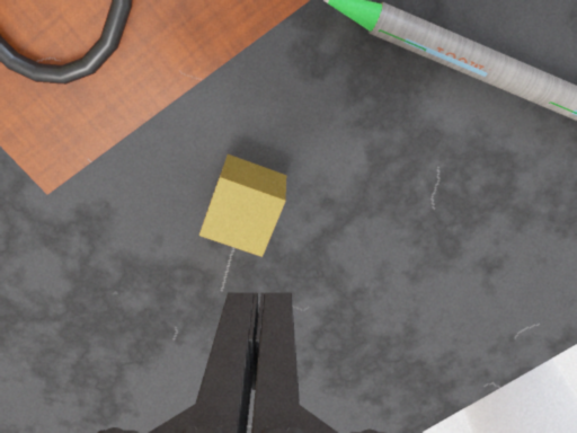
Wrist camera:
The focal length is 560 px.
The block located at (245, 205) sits 0.184 m from the camera.
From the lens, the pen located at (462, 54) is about 0.174 m away.
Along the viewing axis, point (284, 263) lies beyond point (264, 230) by 0.032 m.
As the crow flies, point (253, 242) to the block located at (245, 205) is 0.014 m.
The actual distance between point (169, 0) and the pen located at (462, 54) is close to 0.094 m.
